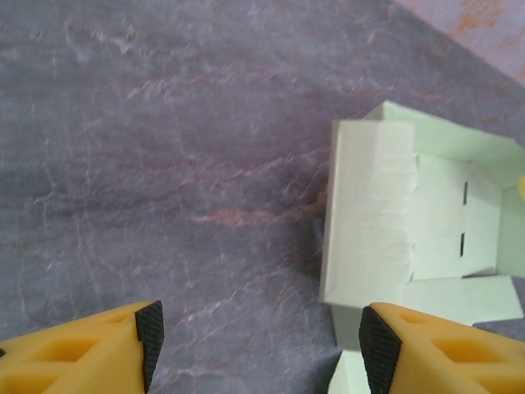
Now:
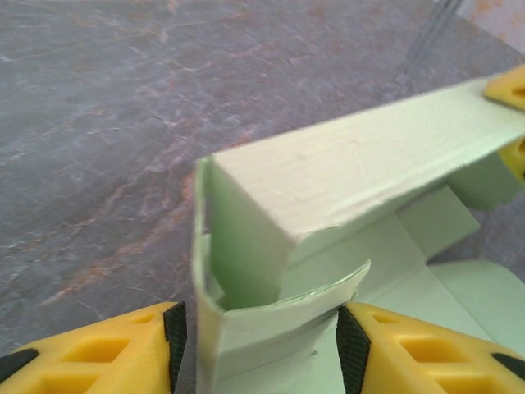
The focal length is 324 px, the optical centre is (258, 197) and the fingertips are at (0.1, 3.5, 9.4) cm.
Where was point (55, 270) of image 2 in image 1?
[209, 197]
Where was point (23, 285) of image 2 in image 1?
[185, 194]
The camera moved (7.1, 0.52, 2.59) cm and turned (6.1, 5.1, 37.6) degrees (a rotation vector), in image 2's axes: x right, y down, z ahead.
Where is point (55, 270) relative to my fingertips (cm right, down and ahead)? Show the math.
Match in image 1: (209, 197)
Lens distortion: small
Corrected for the turn = (209, 197) rotated by (-6.1, -5.1, -37.6) degrees = (202, 270)
Parallax in x = 202 - 55 = 147 px
Pixels from centre = 202 - 258 = -56 px
Depth = (focal length · move right - pixels from centre · move ahead) / parallax = (324 · 7.1 - (-56) · 2.59) / 147 = (2300.4 - (-145.04)) / 147 = 2445.44 / 147 = 16.6 cm
Right of the camera = (x - centre x) · depth / focal length = (55 - 258) · 16.6 / 324 = -10.4 cm
Down from the camera = (y - centre y) · depth / focal length = (270 - 197) · 16.6 / 324 = 3.7 cm
From the fingertips = (right, down, depth) - fingertips = (-10.4, 3.7, 16.6) - (0.1, 3.5, 9.4) = (-10.5, 0.2, 7.2) cm
Would closing now pinch that exact spot? no
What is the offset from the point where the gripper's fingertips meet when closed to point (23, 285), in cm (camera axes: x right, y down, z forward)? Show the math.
Match in image 1: (185, 194)
Lens distortion: small
Corrected for the turn = (185, 194) rotated by (-6.1, -5.1, -37.6) degrees = (180, 283)
Parallax in x = 180 - 23 = 157 px
Pixels from centre = 180 - 258 = -78 px
Depth = (focal length · move right - pixels from centre · move ahead) / parallax = (324 · 7.1 - (-78) · 2.59) / 157 = (2300.4 - (-202.02)) / 157 = 2502.42 / 157 = 15.9 cm
Right of the camera ≈ -11.7 cm
Down from the camera ≈ 4.4 cm
From the fingertips = (right, down, depth) - fingertips = (-11.7, 4.4, 15.9) - (0.1, 3.5, 9.4) = (-11.8, 0.9, 6.5) cm
Would closing now pinch that exact spot? no
